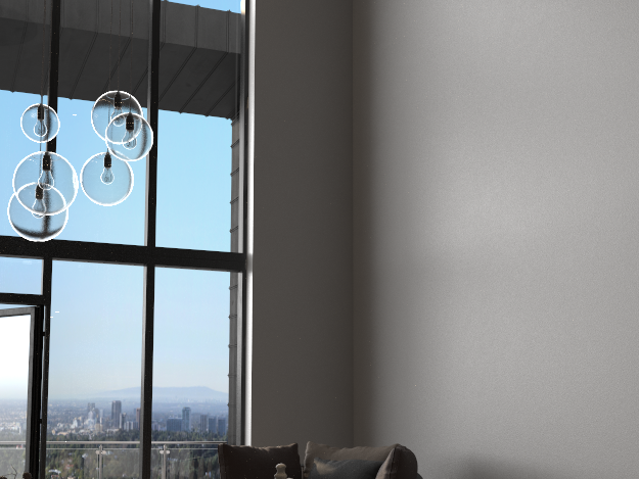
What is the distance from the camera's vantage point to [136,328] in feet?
24.6

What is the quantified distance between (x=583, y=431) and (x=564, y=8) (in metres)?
2.54

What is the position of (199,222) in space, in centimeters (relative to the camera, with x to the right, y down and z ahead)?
(-106, -15, 789)

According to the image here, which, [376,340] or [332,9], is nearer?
[376,340]

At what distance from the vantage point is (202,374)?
25.1 feet

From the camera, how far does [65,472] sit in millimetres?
7030

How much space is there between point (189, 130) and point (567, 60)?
11.7 feet

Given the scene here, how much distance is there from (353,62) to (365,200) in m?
1.37

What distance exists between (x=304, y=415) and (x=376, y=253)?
152cm

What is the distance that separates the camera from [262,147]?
26.1 feet

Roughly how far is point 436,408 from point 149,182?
309cm

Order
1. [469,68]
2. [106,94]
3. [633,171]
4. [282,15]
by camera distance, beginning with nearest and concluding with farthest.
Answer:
[106,94] → [633,171] → [469,68] → [282,15]

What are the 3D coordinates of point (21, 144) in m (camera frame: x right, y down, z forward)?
(-2.47, -0.79, 7.40)

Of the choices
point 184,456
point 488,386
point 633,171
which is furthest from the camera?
point 184,456

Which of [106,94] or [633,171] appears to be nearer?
[106,94]

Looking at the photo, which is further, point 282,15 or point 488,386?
point 282,15

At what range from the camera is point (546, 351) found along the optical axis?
5492mm

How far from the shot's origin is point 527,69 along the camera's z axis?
5969 millimetres

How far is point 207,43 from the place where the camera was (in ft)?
27.0

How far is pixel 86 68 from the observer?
25.4ft

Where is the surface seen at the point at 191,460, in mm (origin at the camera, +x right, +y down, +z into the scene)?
(-1089, 1884, 7462)

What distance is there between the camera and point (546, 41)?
19.1 ft

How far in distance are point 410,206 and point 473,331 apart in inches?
54.4
